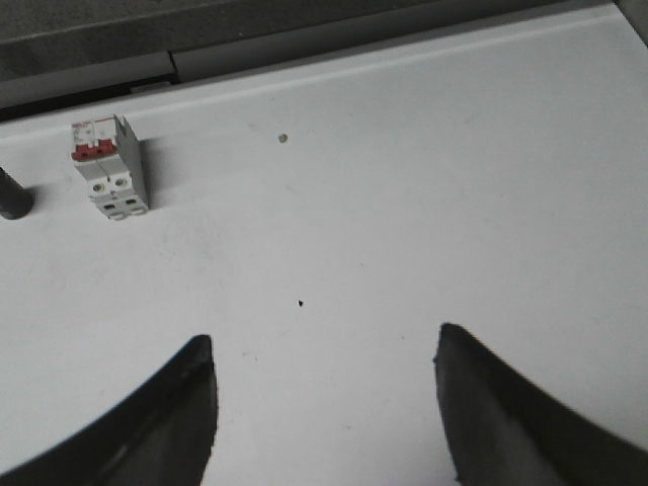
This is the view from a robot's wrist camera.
In the photo, the small black cylinder seen at [16, 201] is found to the left of the gripper.
Moving straight along its axis, the tool tip reaches the level of the small black cylinder seen at [16, 201] after 30.3 cm.
